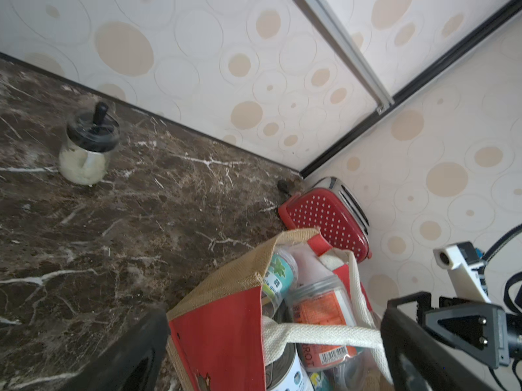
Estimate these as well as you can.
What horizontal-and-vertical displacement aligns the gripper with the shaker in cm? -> left 25.9, up 1.9
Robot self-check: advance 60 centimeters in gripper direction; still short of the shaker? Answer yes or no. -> No.
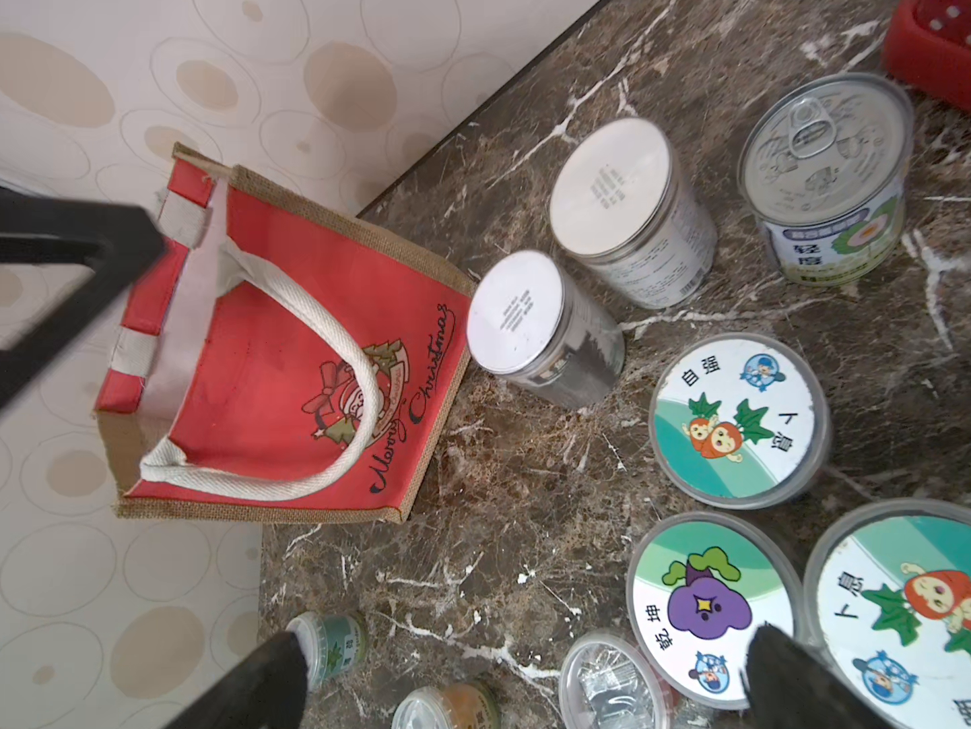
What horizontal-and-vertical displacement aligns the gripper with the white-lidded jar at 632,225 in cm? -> right 6.1, up 5.3
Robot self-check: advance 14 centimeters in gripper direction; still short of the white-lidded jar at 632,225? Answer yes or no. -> Yes.
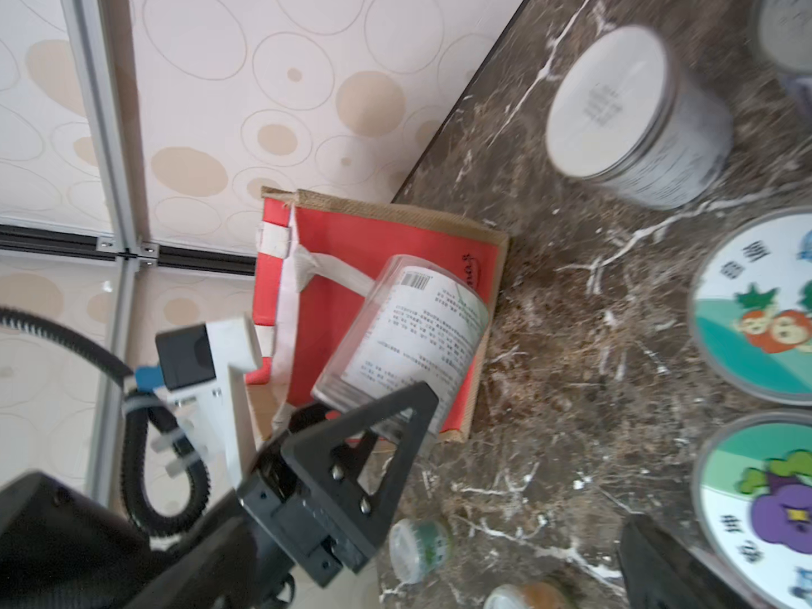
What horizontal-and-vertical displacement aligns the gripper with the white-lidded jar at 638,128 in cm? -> right 11.5, up 8.5
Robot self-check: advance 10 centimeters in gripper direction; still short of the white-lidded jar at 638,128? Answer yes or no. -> Yes.
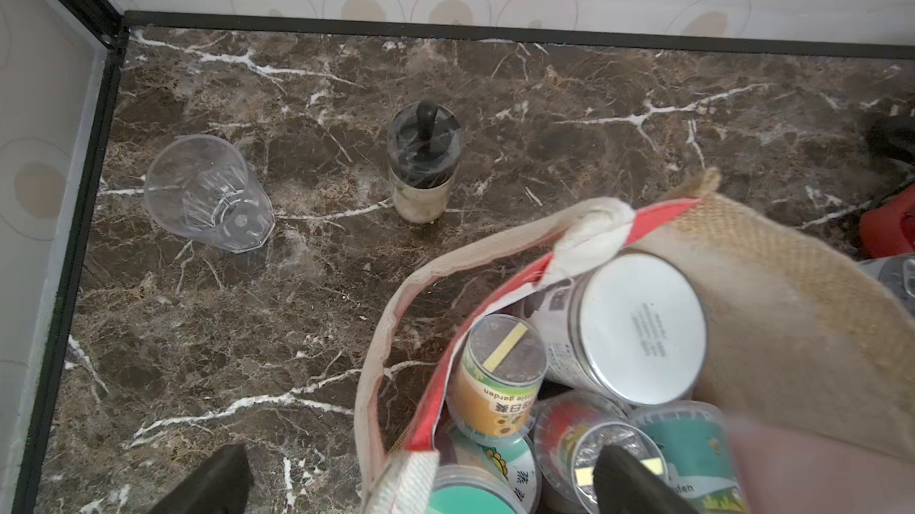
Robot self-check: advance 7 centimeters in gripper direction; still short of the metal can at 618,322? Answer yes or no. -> Yes.
